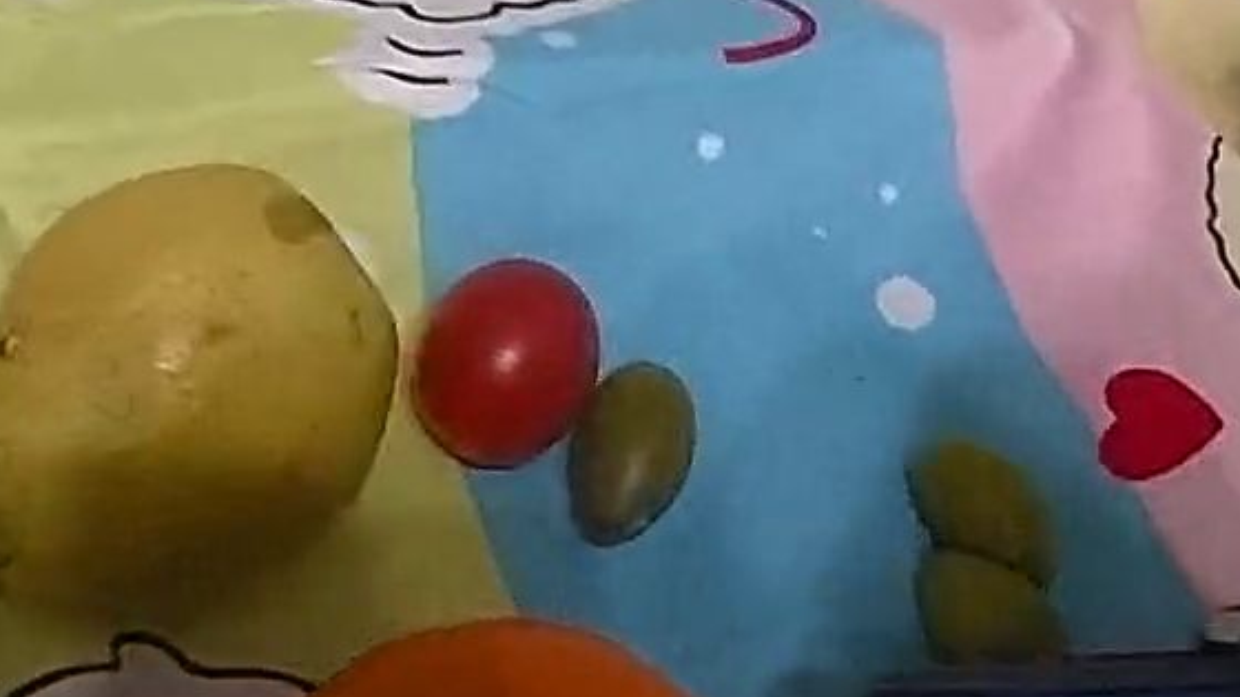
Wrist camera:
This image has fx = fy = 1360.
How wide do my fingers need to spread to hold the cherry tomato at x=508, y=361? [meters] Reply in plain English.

It measures about 0.028m.

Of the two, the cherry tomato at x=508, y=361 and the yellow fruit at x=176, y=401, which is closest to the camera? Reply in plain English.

I'd say the yellow fruit.

